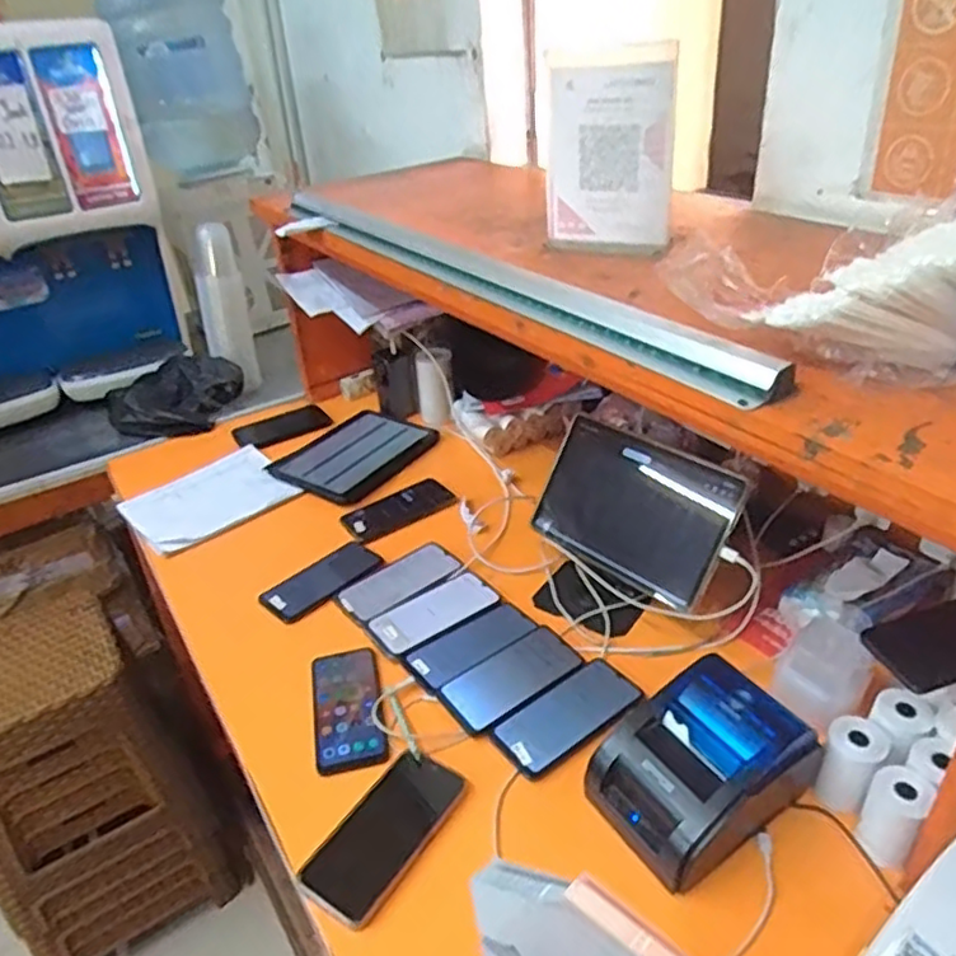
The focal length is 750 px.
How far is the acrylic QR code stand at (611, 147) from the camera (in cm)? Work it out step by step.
Edge pixels: (608, 46), (608, 251)
Physical span across the view ≈ 23.4 cm
Span in pixels = 251 - 46 = 205 px
Depth = focal length * physical span / span in pixels = 750 * 23.4 / 205 = 85.6 cm
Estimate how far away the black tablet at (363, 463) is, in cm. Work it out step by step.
Edge pixels: (267, 469), (437, 433)
Physical span across the view ≈ 29.7 cm
Span in pixels = sqrt((437 - 267)^2 + (469 - 433)^2) = 174 px
Depth = focal length * physical span / span in pixels = 750 * 29.7 / 174 = 128.0 cm
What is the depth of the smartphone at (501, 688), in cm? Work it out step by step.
Edge pixels: (453, 716), (564, 643)
Physical span across the view ≈ 15.0 cm
Span in pixels = sqrt((564 - 453)^2 + (716 - 643)^2) = 133 px
Depth = focal length * physical span / span in pixels = 750 * 15.0 / 133 = 84.6 cm
